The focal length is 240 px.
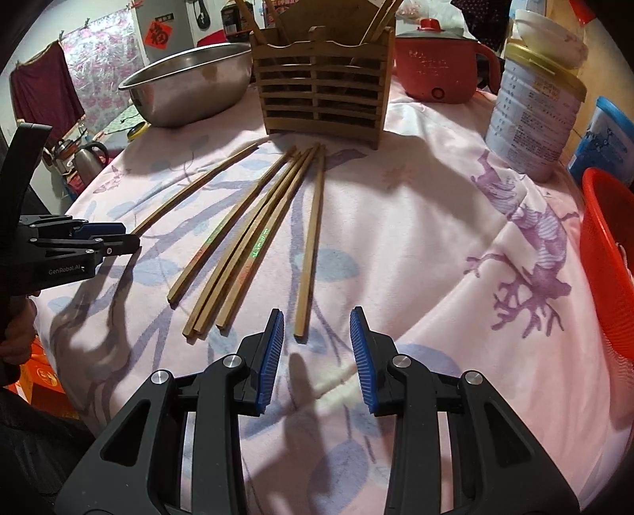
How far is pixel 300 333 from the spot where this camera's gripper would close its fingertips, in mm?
17

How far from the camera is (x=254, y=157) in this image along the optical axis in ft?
0.82

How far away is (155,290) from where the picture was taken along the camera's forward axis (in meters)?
0.16

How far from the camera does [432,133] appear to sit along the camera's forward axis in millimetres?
274

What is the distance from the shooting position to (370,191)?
0.678 ft

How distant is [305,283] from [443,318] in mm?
94

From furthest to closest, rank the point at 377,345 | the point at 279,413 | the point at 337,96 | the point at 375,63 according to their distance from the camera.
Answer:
1. the point at 337,96
2. the point at 375,63
3. the point at 279,413
4. the point at 377,345

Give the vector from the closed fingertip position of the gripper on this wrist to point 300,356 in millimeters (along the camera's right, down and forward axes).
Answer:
(-11, 23, 2)

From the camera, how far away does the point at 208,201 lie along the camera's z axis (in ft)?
0.70

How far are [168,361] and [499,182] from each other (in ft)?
1.18

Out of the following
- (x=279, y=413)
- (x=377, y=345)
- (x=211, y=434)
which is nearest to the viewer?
(x=211, y=434)

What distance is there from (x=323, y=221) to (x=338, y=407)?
0.13m

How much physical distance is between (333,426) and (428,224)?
161 millimetres

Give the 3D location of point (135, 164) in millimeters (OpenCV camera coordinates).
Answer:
(-280, -137, 280)

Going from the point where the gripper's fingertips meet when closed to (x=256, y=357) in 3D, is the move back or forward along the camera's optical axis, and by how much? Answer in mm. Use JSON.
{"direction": "back", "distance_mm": 47}

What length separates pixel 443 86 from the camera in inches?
11.64

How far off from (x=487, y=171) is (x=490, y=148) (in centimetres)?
7.6

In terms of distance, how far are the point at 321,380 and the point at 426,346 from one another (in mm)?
65

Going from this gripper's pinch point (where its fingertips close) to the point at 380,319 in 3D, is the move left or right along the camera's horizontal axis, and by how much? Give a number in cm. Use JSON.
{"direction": "right", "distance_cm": 3.8}

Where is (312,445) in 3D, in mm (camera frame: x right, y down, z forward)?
(-3, 102, 100)

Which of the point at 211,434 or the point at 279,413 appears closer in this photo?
the point at 211,434

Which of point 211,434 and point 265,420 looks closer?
point 211,434

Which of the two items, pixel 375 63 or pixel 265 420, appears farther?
pixel 375 63

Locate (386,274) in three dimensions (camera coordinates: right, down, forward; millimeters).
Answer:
(47, 14, 159)

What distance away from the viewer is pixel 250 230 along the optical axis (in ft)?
0.60

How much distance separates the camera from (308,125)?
253 millimetres

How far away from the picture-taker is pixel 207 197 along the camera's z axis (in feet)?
0.71
